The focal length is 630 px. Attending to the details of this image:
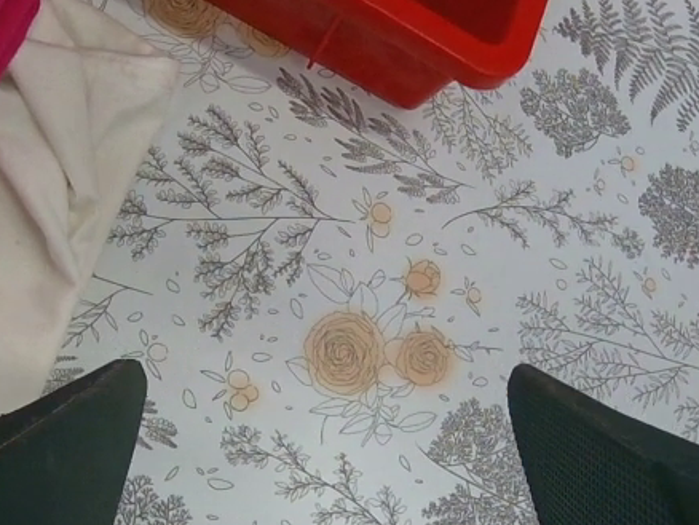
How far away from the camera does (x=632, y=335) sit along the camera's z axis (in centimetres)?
35.2

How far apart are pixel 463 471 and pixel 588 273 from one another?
0.430ft

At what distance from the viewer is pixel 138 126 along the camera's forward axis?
0.27 meters

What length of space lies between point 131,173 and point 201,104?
0.05 meters

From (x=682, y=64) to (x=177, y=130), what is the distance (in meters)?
0.32

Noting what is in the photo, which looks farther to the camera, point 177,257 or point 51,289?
point 177,257

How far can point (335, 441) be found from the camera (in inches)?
11.08

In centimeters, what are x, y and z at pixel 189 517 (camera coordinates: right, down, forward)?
(-6.7, 10.7, 25.3)

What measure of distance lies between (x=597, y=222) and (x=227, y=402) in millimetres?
228

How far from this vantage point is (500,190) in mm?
339

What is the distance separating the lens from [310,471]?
0.902 feet

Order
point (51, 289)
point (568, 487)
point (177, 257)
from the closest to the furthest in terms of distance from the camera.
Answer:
point (568, 487)
point (51, 289)
point (177, 257)

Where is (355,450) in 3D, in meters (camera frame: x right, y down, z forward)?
(0.003, 0.087, 0.284)

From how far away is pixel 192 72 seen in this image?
0.29m

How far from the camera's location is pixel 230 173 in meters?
0.29

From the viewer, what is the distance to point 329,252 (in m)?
0.30

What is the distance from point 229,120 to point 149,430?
0.471 ft

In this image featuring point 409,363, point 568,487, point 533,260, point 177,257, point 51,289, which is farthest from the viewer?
point 533,260

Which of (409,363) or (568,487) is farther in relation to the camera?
(409,363)

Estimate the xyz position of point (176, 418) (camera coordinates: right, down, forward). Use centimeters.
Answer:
(-7.4, 6.6, 25.9)

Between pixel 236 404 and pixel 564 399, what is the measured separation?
180 millimetres

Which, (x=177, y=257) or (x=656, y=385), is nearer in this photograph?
(x=177, y=257)

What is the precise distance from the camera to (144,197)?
27.3 centimetres
